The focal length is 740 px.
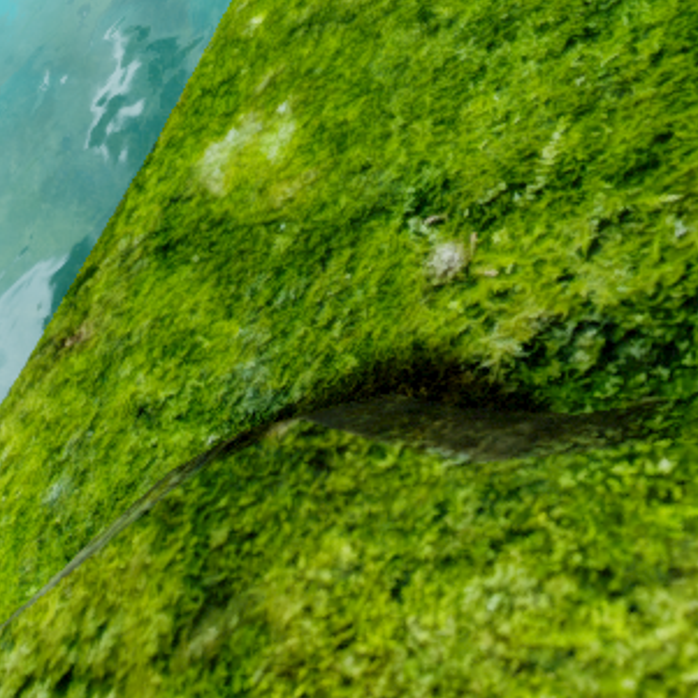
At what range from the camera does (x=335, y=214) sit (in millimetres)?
1181

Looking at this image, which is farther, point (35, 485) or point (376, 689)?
point (35, 485)

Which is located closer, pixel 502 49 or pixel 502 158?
pixel 502 158

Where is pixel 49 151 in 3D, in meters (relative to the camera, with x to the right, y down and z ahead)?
(-9.04, -6.16, 22.79)

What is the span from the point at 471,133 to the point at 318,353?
0.39m

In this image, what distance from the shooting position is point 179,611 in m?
0.79

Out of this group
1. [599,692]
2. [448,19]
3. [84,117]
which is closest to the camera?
[599,692]

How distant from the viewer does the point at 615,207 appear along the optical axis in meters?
0.87

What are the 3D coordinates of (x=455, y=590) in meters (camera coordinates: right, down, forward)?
(0.09, 0.19, 0.63)

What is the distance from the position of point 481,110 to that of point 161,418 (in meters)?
0.70

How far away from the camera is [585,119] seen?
0.94 meters

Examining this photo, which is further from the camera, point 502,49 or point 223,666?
point 502,49

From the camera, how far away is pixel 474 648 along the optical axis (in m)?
0.60

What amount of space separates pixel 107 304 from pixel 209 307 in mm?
303

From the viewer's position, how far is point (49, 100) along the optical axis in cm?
2267

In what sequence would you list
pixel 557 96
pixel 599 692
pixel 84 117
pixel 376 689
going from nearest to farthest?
pixel 599 692 < pixel 376 689 < pixel 557 96 < pixel 84 117

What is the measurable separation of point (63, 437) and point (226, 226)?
1.51 ft

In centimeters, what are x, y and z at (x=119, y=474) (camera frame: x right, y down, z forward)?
(-35, 18, 125)

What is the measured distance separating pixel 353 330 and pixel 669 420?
1.63 feet

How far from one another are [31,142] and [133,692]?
82.0 feet

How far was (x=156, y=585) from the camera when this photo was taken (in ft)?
2.71

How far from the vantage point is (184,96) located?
1662mm

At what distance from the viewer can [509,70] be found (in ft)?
3.46
